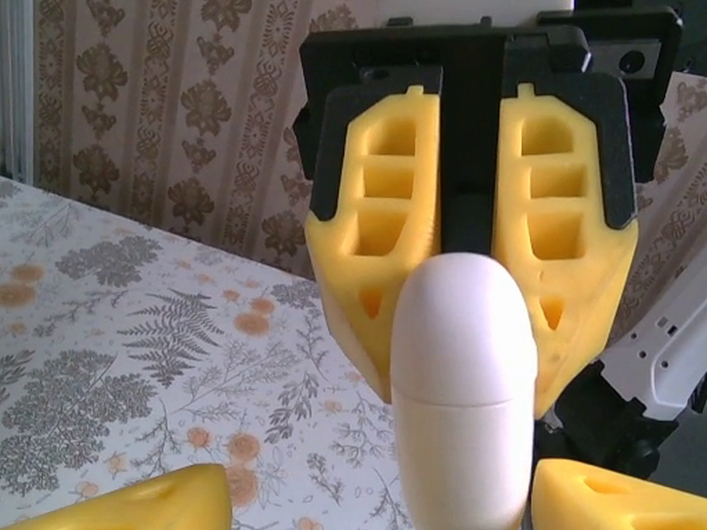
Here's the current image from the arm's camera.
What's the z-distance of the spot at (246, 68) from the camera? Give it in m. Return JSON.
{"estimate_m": 0.685}
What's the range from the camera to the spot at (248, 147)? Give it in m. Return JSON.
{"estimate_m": 0.731}
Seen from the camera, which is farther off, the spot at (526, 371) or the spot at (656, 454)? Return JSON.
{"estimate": "spot at (656, 454)"}
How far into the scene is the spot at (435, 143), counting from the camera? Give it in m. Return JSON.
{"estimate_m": 0.115}
